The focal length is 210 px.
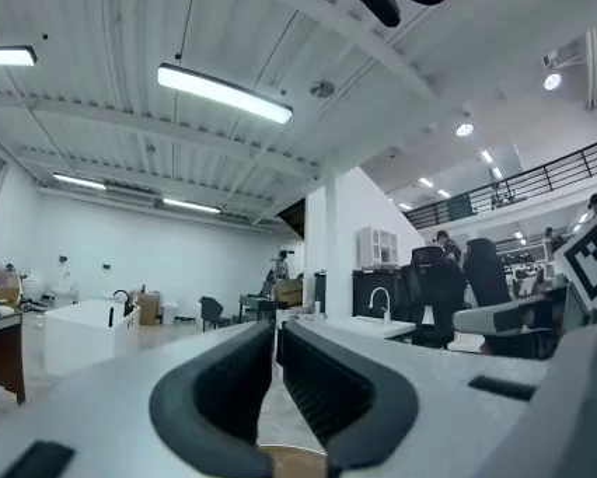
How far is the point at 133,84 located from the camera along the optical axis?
1.350m

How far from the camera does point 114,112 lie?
1.582m

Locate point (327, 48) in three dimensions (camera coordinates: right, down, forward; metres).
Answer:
(0.264, -1.454, 1.260)

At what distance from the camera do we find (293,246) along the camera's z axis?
532.1cm

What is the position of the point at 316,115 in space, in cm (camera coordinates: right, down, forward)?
(20.7, -128.2, 199.3)

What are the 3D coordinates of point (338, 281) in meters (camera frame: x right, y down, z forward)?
(0.444, 0.467, 2.335)

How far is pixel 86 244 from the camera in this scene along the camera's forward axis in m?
2.970

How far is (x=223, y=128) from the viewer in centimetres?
216.1

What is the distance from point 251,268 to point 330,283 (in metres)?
2.754

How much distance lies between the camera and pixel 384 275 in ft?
7.093

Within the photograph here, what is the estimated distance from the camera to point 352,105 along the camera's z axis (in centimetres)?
186.0

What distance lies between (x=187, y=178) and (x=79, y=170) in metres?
1.981

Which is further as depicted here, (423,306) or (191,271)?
(191,271)

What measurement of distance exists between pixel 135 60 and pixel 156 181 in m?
2.335

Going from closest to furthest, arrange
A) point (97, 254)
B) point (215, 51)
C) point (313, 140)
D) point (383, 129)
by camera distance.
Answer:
point (215, 51) → point (383, 129) → point (313, 140) → point (97, 254)

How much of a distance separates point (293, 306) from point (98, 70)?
12.651 ft

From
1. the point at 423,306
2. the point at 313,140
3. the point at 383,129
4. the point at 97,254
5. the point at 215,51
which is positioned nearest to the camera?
the point at 215,51

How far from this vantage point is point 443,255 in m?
1.639

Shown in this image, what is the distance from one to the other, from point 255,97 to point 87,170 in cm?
341.3

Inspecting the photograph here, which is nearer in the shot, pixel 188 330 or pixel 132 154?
pixel 132 154

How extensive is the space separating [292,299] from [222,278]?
1.840 meters

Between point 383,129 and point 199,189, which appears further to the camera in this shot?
point 199,189

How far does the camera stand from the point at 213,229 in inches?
173.79
